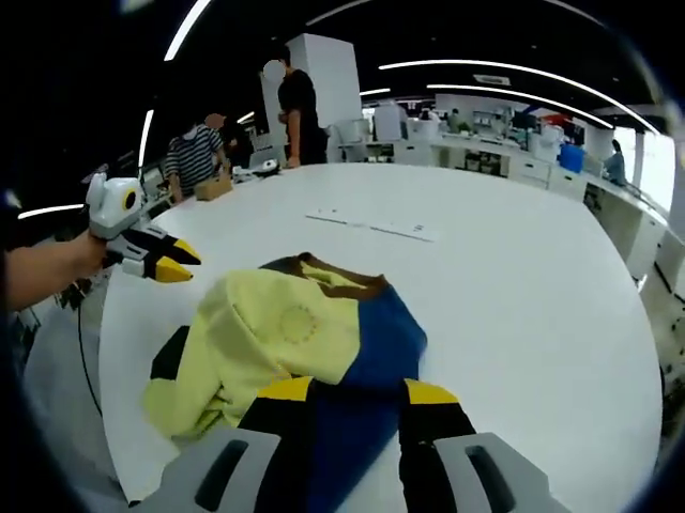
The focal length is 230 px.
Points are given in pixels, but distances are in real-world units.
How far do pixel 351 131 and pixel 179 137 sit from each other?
6.031 ft

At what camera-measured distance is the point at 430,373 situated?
0.571 ft

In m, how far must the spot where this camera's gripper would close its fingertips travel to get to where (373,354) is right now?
0.041

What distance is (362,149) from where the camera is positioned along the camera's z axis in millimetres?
2578

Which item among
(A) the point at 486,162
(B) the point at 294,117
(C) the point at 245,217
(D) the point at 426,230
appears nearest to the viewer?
(D) the point at 426,230

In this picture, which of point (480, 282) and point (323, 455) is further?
point (480, 282)

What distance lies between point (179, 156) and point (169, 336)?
1842 mm

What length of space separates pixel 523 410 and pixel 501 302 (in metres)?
0.131

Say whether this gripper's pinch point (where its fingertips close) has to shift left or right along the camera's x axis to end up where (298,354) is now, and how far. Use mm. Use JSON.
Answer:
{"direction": "left", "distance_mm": 51}

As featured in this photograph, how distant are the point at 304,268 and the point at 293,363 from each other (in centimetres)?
17.4

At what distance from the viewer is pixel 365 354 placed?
16.7 cm

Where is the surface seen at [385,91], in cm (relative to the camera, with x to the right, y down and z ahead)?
(86.3, -462.3, 430.0)

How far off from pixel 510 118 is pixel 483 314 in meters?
6.155

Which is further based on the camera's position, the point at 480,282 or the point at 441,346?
the point at 480,282

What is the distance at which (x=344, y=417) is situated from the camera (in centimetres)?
14.0

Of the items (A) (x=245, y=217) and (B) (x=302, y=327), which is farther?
(A) (x=245, y=217)

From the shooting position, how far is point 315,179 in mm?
807

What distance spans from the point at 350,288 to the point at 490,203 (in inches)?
16.45

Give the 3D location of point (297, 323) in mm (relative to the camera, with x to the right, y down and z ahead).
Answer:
(-44, 40, 174)

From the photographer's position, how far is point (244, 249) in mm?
409

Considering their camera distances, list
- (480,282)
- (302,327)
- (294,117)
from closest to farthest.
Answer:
(302,327) < (480,282) < (294,117)

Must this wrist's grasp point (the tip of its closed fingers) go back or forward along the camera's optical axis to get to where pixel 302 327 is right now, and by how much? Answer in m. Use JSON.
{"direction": "forward", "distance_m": 0.046}

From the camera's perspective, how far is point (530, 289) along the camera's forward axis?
0.224 meters

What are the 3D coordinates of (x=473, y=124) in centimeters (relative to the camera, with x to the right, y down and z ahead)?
(289.5, -355.8, 393.4)

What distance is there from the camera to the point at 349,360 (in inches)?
6.30

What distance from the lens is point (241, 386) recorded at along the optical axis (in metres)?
0.136

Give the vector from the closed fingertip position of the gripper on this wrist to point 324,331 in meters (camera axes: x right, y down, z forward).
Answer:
(-0.033, -0.009, 0.048)
